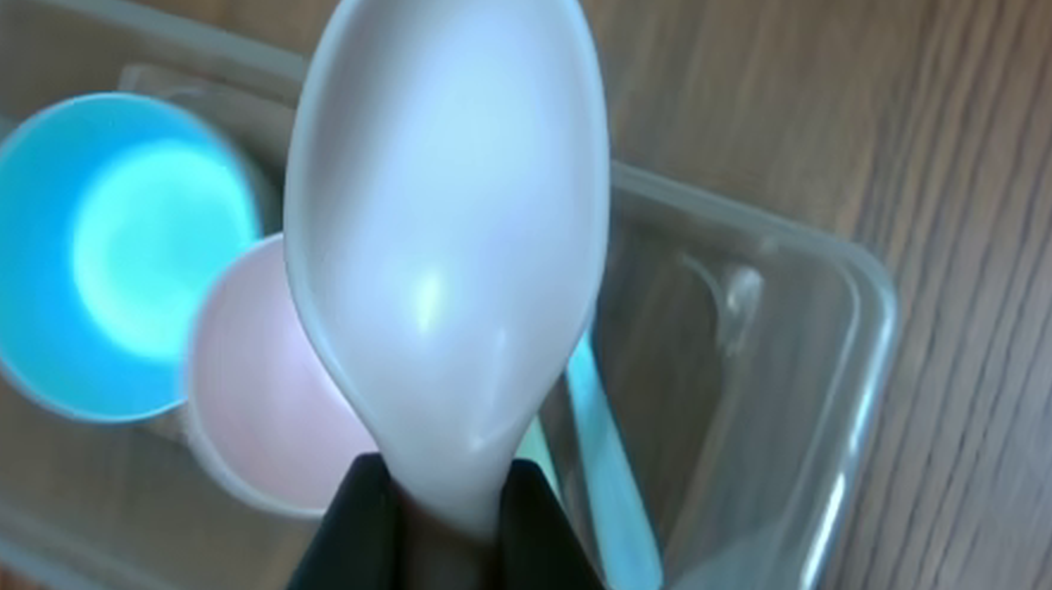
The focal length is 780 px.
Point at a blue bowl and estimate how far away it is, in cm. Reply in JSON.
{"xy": [113, 212], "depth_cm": 33.4}
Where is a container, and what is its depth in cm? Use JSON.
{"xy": [743, 334], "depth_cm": 30.4}
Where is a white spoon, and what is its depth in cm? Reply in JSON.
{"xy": [446, 174], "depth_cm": 10.3}
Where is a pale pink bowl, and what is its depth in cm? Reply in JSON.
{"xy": [277, 431], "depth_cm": 20.4}
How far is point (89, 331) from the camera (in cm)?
32.5
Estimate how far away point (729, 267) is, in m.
0.305
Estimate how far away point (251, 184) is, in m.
0.296
